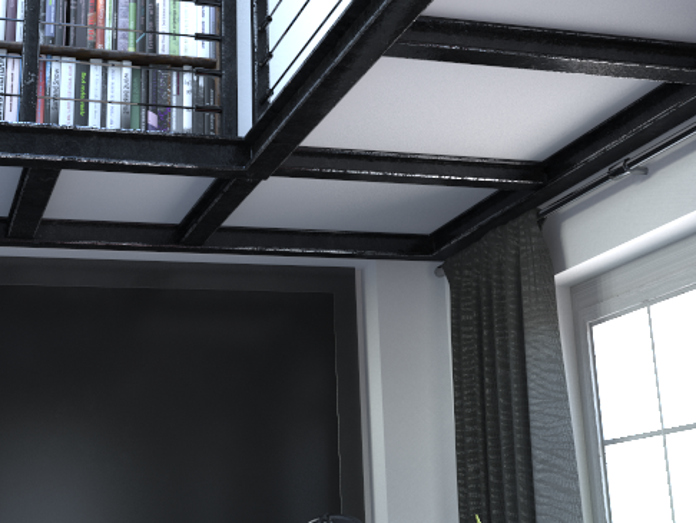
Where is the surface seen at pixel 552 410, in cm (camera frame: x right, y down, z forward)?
(56, 40, 352)

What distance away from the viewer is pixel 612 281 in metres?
3.64

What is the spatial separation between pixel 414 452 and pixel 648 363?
107 cm

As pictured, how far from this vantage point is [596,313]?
12.1 feet

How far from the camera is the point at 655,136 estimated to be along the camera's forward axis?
10.4ft

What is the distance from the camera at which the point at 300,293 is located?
14.5 feet

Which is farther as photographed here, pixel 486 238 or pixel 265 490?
pixel 265 490

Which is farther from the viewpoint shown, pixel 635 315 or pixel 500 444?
pixel 500 444

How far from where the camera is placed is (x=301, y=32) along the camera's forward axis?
4.52 meters

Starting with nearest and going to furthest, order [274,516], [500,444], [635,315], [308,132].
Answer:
[308,132]
[635,315]
[500,444]
[274,516]

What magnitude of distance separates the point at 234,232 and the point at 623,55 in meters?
1.81

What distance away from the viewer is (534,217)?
3.62 metres

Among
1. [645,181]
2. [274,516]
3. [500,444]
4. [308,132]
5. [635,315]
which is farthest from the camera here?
[274,516]

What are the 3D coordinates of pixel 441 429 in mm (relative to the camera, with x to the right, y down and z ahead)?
(316, 557, 4355)

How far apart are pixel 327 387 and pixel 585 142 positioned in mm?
1401

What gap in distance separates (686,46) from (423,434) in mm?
1951

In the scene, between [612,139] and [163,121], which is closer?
[612,139]

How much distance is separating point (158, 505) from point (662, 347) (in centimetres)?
168

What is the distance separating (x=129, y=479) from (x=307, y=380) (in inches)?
26.3

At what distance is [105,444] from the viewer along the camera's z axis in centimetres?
411

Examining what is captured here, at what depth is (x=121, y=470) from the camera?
4111 mm

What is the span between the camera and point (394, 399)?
170 inches

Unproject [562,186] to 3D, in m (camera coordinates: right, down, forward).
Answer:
(0.61, -0.21, 3.60)
